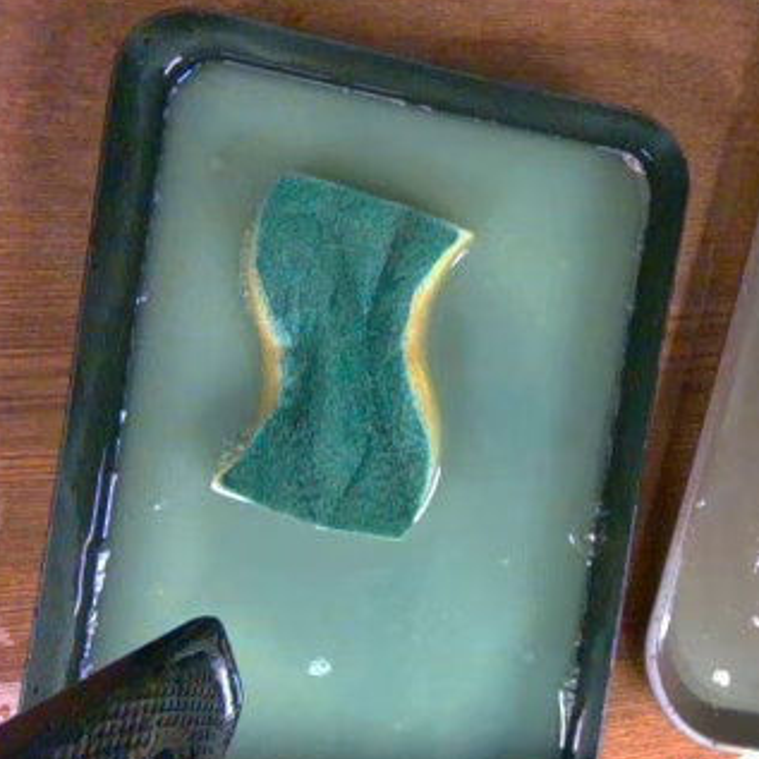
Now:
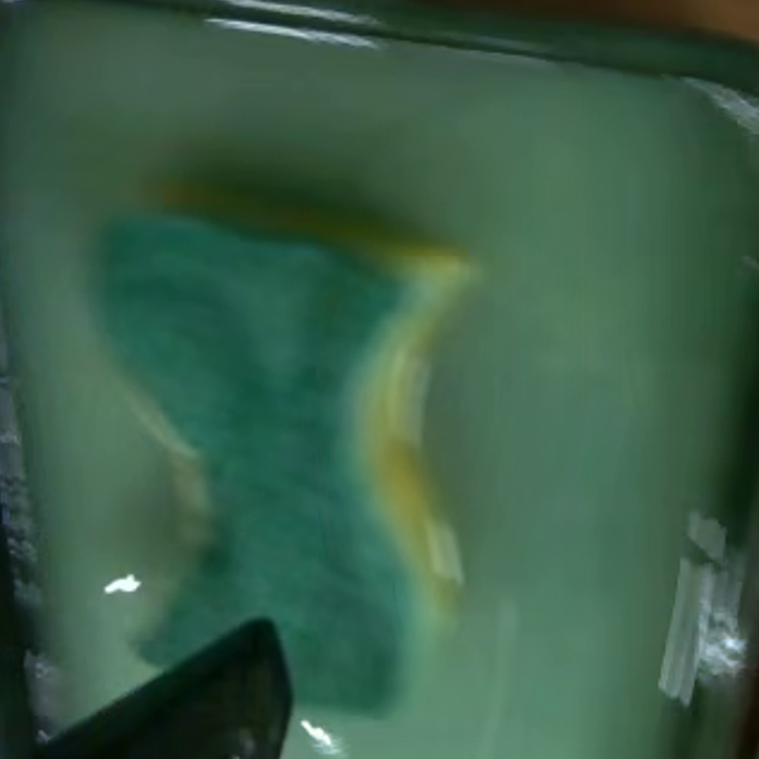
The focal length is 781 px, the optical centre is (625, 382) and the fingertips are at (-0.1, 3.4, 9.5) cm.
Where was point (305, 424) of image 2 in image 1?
[379, 314]
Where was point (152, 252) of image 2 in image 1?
[303, 196]
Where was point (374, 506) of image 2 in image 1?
[410, 379]
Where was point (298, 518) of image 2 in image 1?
[358, 384]
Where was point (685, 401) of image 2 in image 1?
[597, 334]
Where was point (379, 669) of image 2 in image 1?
[401, 499]
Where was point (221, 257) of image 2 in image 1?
[347, 202]
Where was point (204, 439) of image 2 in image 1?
[308, 320]
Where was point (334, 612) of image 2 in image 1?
[371, 458]
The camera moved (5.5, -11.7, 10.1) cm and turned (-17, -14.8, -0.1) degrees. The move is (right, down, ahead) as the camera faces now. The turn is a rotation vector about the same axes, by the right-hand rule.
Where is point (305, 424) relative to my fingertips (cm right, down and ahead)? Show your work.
Same point in image 1: (379, 314)
Lens distortion: small
Corrected for the turn = (379, 314) rotated by (17, 14.8, 0.1) degrees = (580, 75)
Shift in y = 75 - 424 = -349 px
Pixels from centre = 75 - 382 = -307 px
Depth = (focal length * move down - pixels from centre * move ahead) / shift = (781 * (-11.7) - (-307) * 10.1) / (-349) = (-9137.7 - (-3100.7)) / (-349) = -6037 / (-349) = 17.3 cm
Right of the camera = (x - centre x) * depth / focal length = (305 - 625) * 17.3 / 781 = -7.1 cm
Down from the camera = (y - centre y) * depth / focal length = (424 - 382) * 17.3 / 781 = 0.9 cm
Offset = (right, down, depth) - fingertips = (-7.1, 0.9, 17.3) - (-0.1, 3.4, 9.5) = (-7.0, -2.5, 7.8) cm
Between the fingers? no
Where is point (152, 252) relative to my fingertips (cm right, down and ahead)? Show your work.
Same point in image 1: (303, 196)
Lens distortion: small
Corrected for the turn = (303, 196) rotated by (17, 14.8, 0.1) degrees = (498, -52)
Shift in x = 498 - 152 = 346 px
Pixels from centre = 498 - 625 = -127 px
Depth = (focal length * move right - pixels from centre * move ahead) / shift = (781 * 5.5 - (-127) * 10.1) / 346 = (4295.5 - (-1282.7)) / 346 = 5578.2 / 346 = 16.1 cm
Right of the camera ≈ -9.9 cm
Down from the camera ≈ -2.7 cm
Offset = (right, down, depth) - fingertips = (-9.9, -2.7, 16.1) - (-0.1, 3.4, 9.5) = (-9.8, -6.1, 6.6) cm
Between the fingers? no
